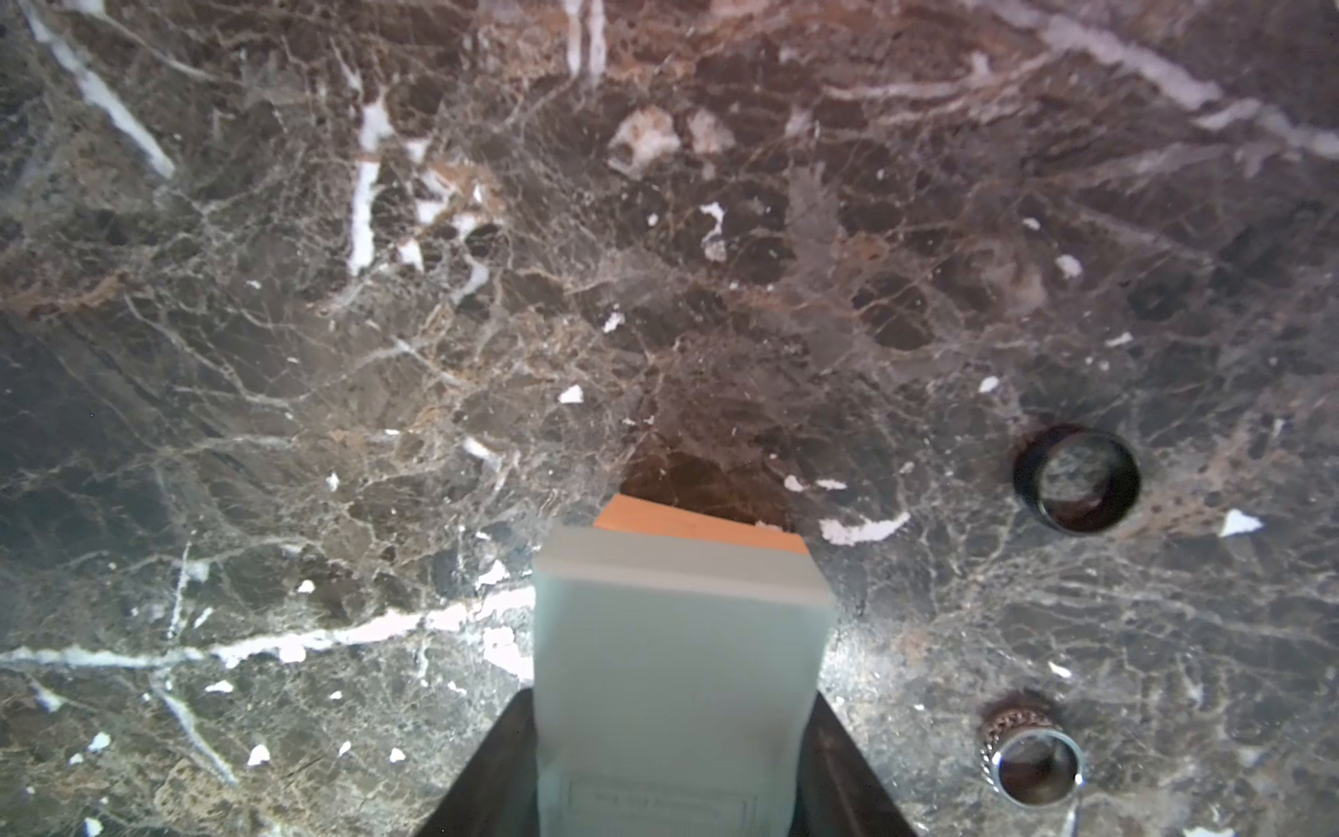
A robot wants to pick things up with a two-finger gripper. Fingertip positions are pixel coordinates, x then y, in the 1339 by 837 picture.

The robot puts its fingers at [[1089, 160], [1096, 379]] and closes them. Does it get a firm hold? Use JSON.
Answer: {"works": false, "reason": "misses"}

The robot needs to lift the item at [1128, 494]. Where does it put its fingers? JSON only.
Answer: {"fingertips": [[1029, 571], [1114, 380]]}

